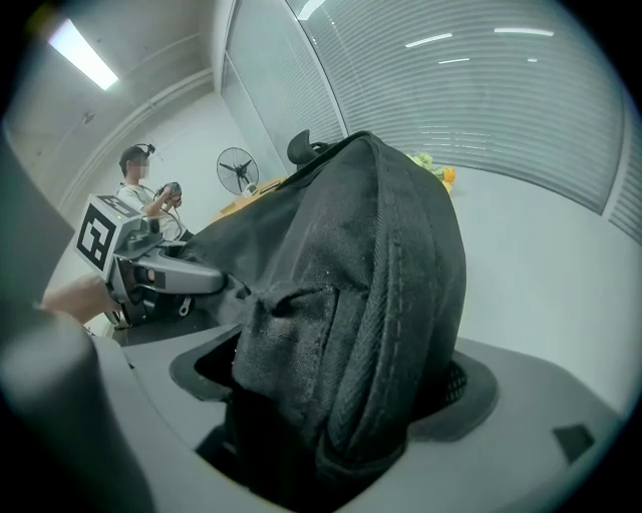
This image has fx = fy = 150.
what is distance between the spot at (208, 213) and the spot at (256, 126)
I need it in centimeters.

Approximately 163.0 centimeters.

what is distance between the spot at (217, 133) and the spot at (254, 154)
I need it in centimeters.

Approximately 73.5 centimeters.

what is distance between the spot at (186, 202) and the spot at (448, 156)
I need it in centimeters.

Approximately 317.0 centimeters.

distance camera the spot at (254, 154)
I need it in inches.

Approximately 82.3 inches.

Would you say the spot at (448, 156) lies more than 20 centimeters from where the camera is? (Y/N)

Y.

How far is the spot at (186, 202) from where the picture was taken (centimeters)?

Approximately 194.6 centimeters.

